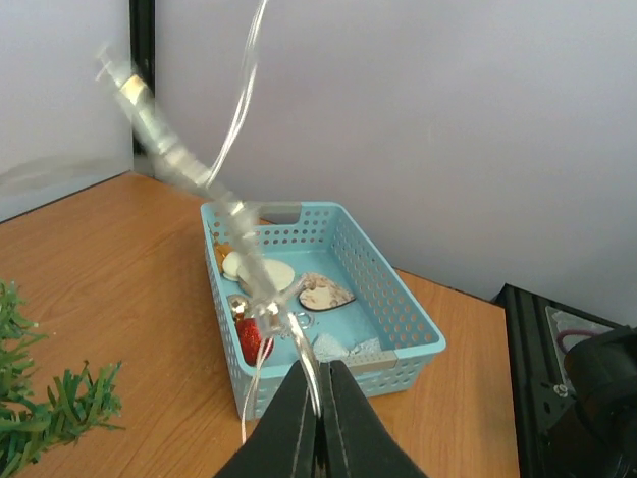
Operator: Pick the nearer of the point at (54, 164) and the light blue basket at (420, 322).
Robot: the light blue basket at (420, 322)
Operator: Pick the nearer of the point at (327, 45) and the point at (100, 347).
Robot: the point at (100, 347)
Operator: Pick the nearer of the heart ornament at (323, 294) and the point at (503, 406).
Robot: the point at (503, 406)
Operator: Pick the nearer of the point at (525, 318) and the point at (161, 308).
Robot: the point at (161, 308)
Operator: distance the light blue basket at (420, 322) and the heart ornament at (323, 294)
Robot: 15.3cm
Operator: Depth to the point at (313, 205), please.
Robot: 59.4cm
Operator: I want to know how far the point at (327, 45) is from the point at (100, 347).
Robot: 51.2cm
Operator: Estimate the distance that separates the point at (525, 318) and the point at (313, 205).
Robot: 36.3cm
